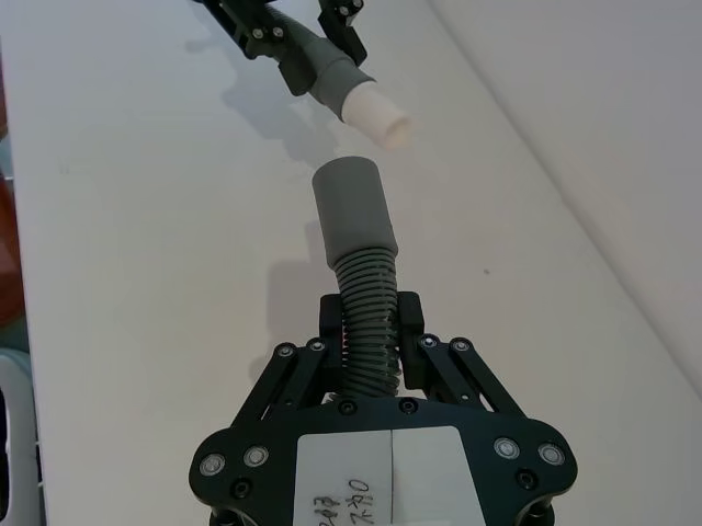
* **pixel [75, 423] depth from viewpoint (cm):** 24
* **range to pixel [500, 361] (cm):** 35
* **far object pixel [666, 418] vs the ribbed hose at [369, 318]:** pixel [666, 418]
* **pixel [241, 491] distance from lens (cm):** 10
* **less depth (pixel [56, 379] vs pixel [592, 490]):** pixel [56, 379]
* **depth reading for pixel [520, 65] (cm):** 49
* **measured distance the ribbed hose at [369, 318] to pixel [241, 491] (cm):** 8
